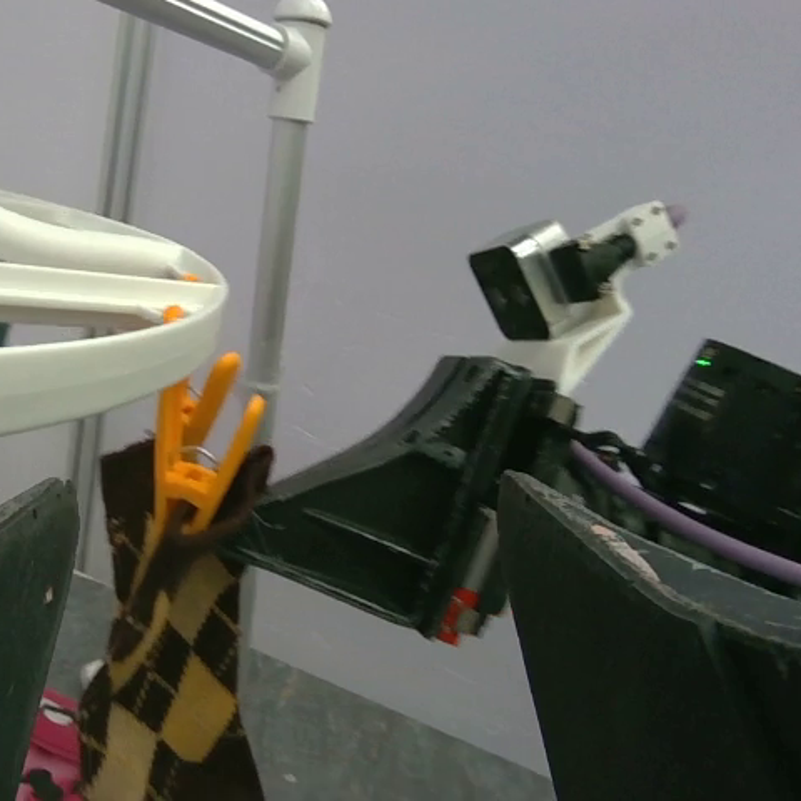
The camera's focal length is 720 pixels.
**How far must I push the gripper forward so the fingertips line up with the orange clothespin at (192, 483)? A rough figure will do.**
43mm

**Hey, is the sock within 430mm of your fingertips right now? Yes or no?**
yes

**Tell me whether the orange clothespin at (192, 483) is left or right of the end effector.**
left

